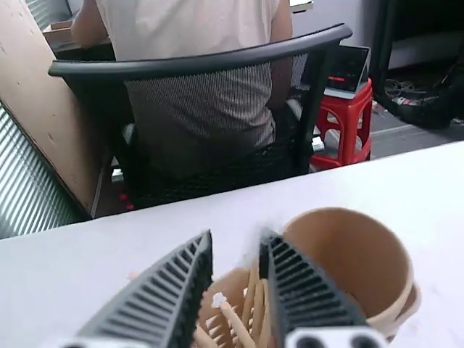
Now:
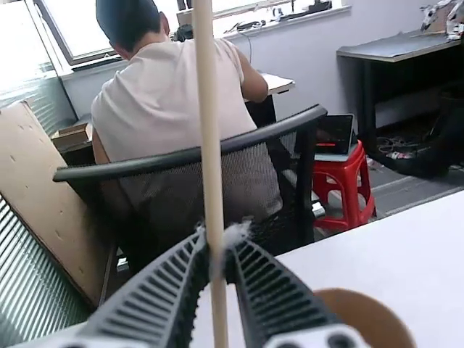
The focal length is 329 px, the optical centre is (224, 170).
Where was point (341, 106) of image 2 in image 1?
[357, 39]
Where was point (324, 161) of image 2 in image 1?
[330, 96]
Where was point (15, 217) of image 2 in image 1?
[7, 114]
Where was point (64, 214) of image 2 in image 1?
[57, 118]
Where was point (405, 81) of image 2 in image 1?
[429, 21]
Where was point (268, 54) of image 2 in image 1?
out of view
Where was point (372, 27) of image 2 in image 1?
out of view
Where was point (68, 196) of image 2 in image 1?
[61, 99]
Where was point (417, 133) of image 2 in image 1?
[428, 79]
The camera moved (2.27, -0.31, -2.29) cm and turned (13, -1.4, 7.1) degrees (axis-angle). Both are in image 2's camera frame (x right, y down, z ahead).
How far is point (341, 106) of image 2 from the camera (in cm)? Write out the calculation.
In image 1: (357, 39)
Lens distortion: small
Corrected for the turn = (357, 39) rotated by (-13, 1.4, -7.1) degrees = (346, 104)
Parallax in x = 346 - 341 = 5 px, too small to triangulate
Depth ≈ 245.3 cm
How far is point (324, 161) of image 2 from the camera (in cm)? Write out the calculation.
In image 1: (330, 96)
Lens distortion: small
Corrected for the turn = (330, 96) rotated by (-13, 1.4, -7.1) degrees = (331, 159)
Parallax in x = 331 - 324 = 7 px, too small to triangulate
Depth ≈ 147.6 cm
